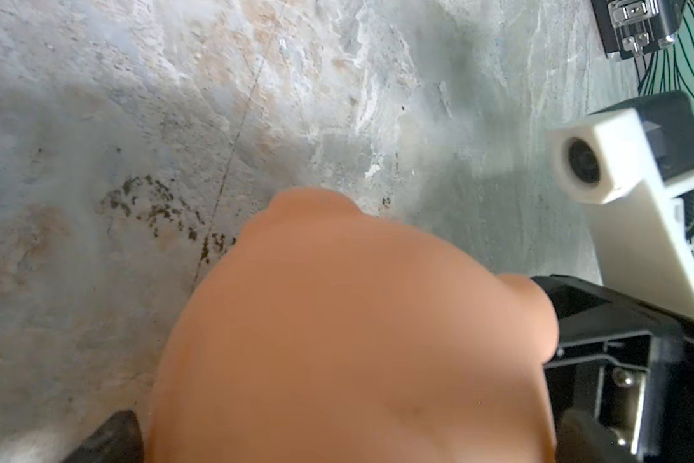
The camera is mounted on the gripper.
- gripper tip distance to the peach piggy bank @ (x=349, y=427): 0.9 inches
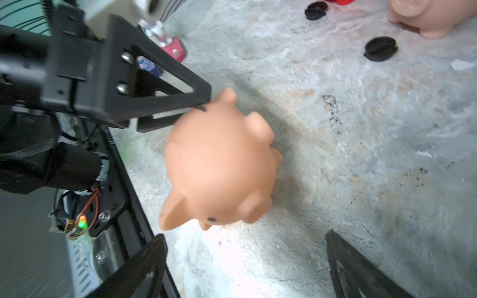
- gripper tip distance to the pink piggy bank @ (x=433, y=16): 11.2 inches
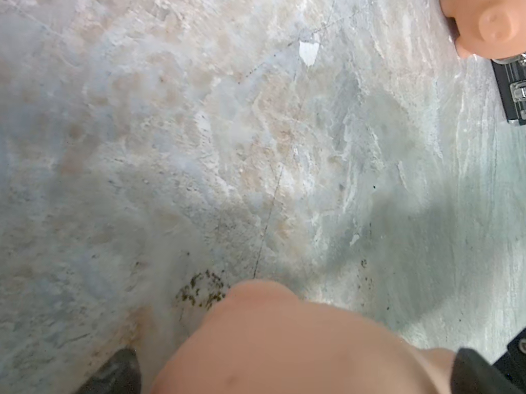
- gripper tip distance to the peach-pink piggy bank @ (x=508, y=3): 14.1 inches
